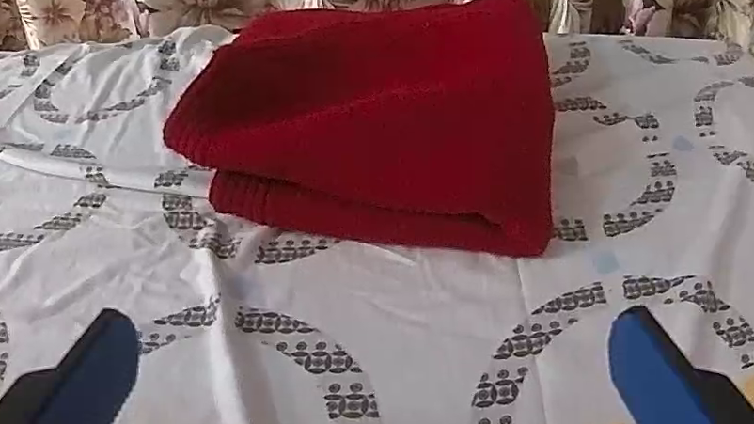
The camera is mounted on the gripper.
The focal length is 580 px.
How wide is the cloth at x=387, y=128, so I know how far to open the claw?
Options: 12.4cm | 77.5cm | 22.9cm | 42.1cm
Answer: 22.9cm
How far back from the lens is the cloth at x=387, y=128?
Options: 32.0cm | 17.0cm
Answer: 32.0cm
